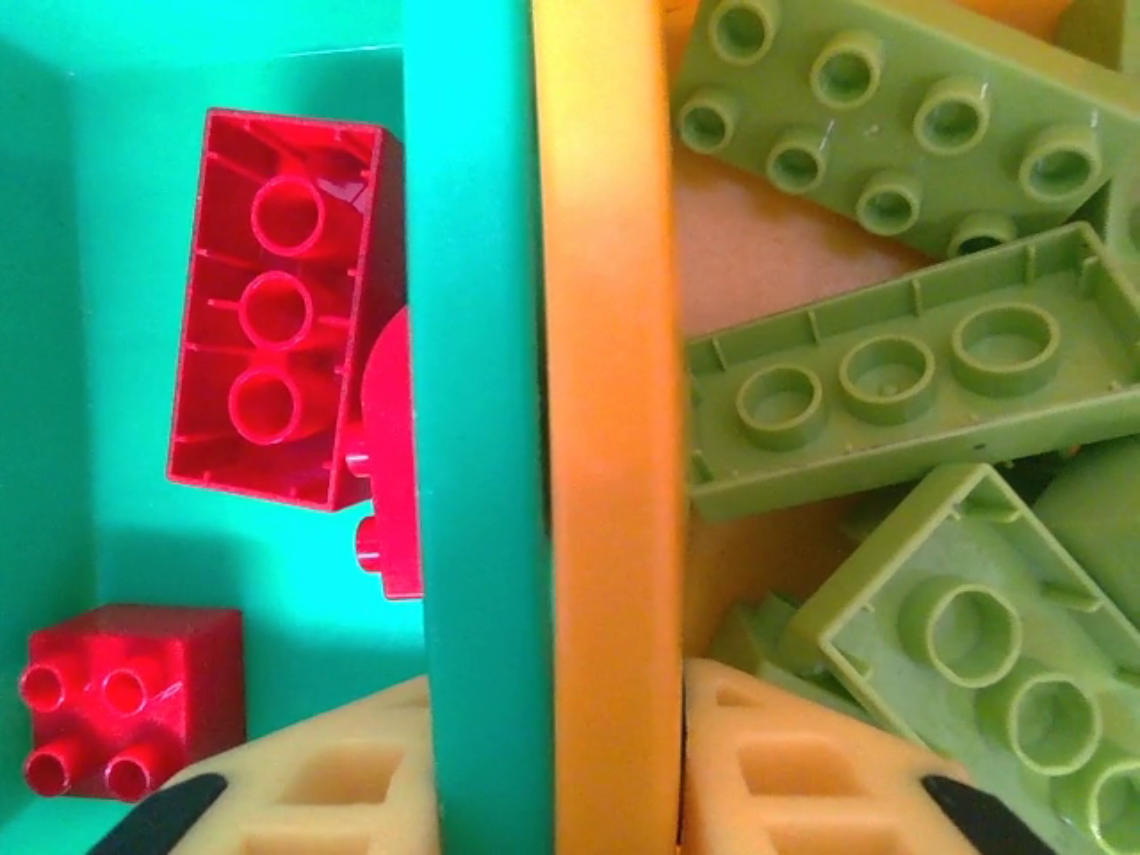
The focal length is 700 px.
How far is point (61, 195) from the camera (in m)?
0.141
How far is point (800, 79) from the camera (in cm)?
10.3
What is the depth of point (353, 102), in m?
0.136
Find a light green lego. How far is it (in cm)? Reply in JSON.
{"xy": [994, 355], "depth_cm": 9.6}
